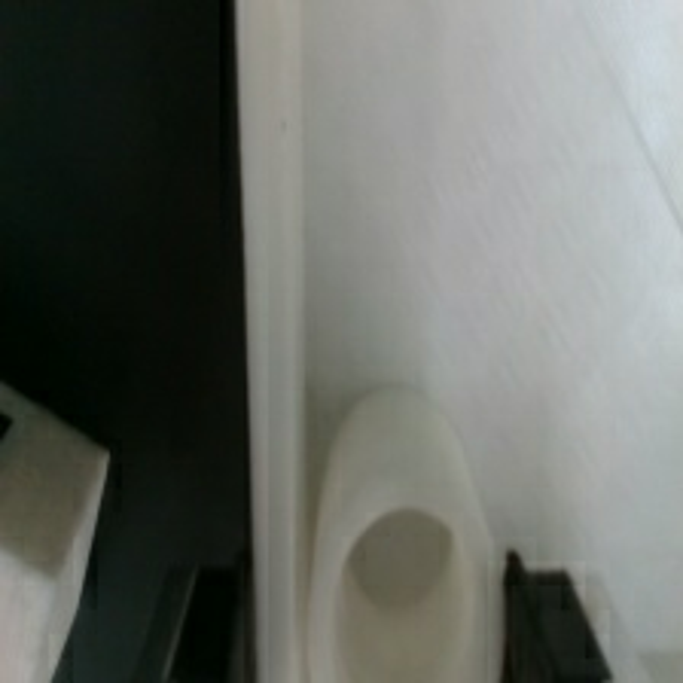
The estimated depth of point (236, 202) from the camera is 11.1 centimeters.
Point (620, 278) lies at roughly 12.3 centimeters from the camera.
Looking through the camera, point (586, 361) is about 12.5 centimeters away.
